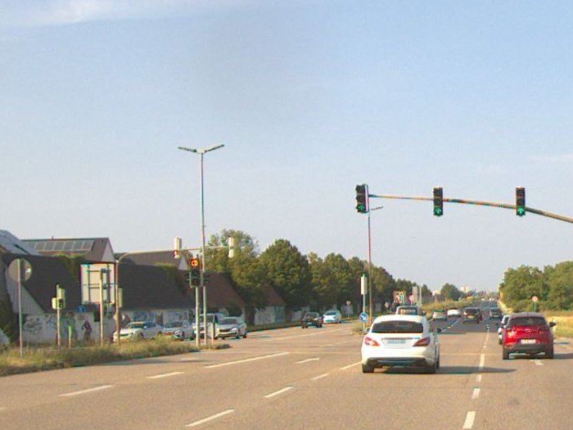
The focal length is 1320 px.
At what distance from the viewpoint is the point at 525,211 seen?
5465 cm

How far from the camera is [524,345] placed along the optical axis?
4306 centimetres

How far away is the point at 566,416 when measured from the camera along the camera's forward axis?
18416 mm

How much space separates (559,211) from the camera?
54536 millimetres

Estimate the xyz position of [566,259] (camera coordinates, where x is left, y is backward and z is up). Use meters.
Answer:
(-11.76, -54.74, -1.71)

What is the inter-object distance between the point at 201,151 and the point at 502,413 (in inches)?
1602

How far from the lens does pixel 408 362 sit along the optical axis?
3188 centimetres

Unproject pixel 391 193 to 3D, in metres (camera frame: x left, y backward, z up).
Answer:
(-4.45, -56.24, 0.88)

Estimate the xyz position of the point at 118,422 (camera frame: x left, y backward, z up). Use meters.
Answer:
(2.29, -18.49, -2.71)

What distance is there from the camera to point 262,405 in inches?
844

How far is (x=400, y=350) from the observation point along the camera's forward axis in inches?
1248

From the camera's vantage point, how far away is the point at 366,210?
56.5 meters

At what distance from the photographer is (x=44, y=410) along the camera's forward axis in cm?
2077

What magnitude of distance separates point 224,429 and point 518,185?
3914 cm

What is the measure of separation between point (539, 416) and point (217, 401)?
6135 millimetres

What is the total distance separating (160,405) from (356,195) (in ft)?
116

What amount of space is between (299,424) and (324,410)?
2.45m
